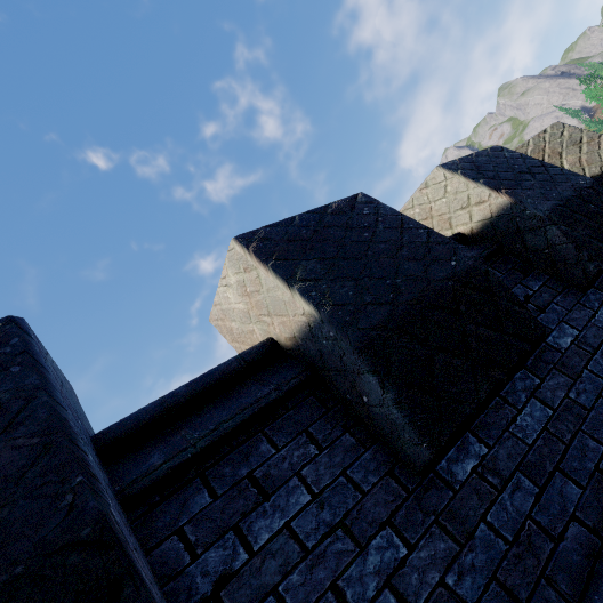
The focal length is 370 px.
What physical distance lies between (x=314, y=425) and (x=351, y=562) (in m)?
0.66

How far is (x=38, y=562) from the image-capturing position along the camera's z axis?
116cm

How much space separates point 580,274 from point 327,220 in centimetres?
233

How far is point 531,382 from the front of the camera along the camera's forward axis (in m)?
2.40

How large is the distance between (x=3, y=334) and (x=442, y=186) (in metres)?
3.78

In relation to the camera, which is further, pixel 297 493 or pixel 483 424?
pixel 483 424

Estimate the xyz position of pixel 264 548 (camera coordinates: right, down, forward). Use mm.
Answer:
(-159, 1091, 1639)

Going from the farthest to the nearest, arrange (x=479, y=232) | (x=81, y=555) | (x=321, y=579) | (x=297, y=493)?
(x=479, y=232) → (x=297, y=493) → (x=321, y=579) → (x=81, y=555)

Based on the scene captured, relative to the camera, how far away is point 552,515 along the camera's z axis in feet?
5.90

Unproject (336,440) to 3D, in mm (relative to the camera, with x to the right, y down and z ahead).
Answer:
(198, 765, 2025)

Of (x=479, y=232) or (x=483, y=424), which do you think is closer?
(x=483, y=424)

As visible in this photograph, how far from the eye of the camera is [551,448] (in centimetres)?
206

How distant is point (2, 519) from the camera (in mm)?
1218

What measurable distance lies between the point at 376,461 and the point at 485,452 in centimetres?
64

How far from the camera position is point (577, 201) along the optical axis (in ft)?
11.3

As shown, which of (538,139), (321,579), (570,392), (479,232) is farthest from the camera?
(538,139)

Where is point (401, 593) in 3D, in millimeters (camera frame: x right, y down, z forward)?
(427, 1234, 1546)

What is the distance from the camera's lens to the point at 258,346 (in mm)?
2503

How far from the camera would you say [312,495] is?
181 centimetres

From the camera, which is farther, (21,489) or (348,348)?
(348,348)

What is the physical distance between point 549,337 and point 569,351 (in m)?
0.16

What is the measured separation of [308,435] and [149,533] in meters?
0.86

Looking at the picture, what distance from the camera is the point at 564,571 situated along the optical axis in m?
1.63
